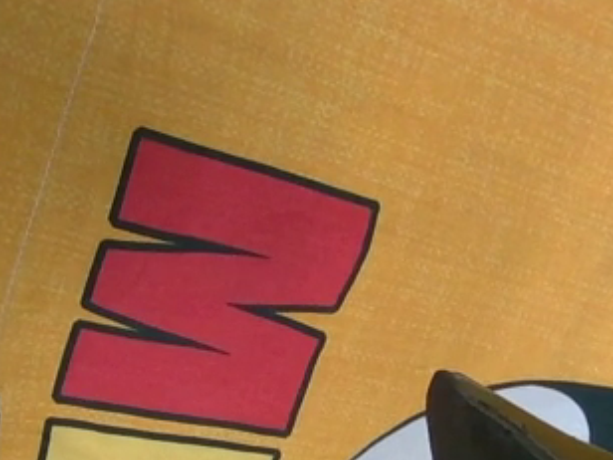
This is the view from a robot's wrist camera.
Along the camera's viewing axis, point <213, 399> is 216 mm out.
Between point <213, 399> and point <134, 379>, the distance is 25 mm.
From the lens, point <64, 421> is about 198 mm away.
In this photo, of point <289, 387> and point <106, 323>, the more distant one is point <289, 387>.
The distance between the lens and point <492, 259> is 243 mm.
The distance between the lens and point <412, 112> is 217 mm.
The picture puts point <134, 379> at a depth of 204 mm.
